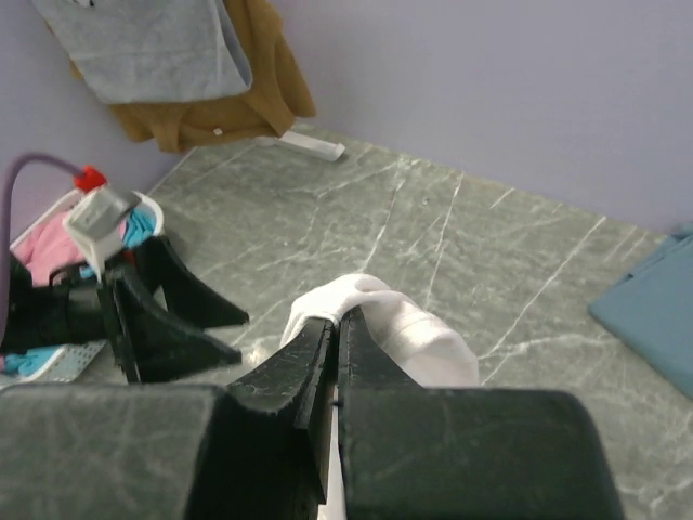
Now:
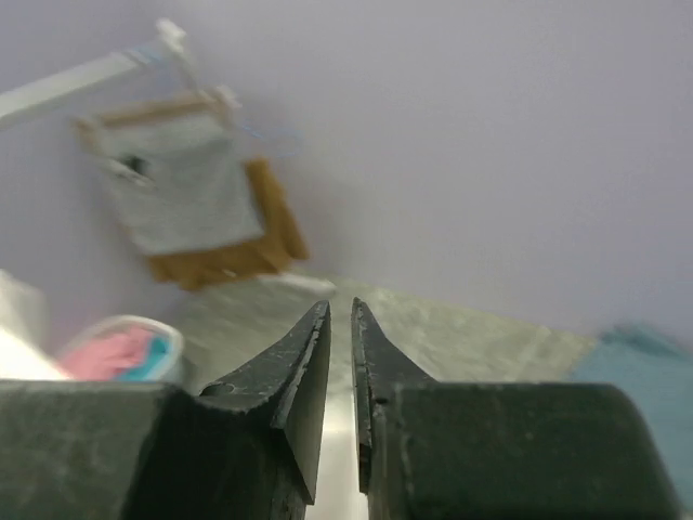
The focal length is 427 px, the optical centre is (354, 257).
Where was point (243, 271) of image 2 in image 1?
[232, 129]
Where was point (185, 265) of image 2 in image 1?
[160, 121]
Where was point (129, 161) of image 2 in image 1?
out of view
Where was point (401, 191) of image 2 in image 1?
[442, 24]
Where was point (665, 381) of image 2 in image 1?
out of view
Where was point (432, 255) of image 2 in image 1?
[473, 117]
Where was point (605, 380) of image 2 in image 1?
[672, 289]
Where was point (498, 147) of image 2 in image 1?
out of view
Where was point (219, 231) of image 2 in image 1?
[195, 77]
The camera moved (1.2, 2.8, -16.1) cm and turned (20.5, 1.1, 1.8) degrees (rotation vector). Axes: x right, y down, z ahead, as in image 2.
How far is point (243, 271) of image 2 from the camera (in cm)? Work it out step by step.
Match in image 1: (232, 129)
Lens distortion: small
Corrected for the turn = (232, 129) rotated by (-20.5, -1.1, -1.8) degrees = (226, 289)
Disparity in y = 289 - 271 = 18 px
Pixels from centre = 289 - 257 = 32 px
Depth = (focal length × move down - pixels from centre × move ahead) / disparity = (427 × 2.8 - 32 × (-16.1)) / 18 = (1195.6 - (-515.2)) / 18 = 1710.8 / 18 = 95.0 cm
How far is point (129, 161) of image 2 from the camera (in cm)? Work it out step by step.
Match in image 1: out of view, so can't triangulate
Depth by eye ≈ 76.9 cm
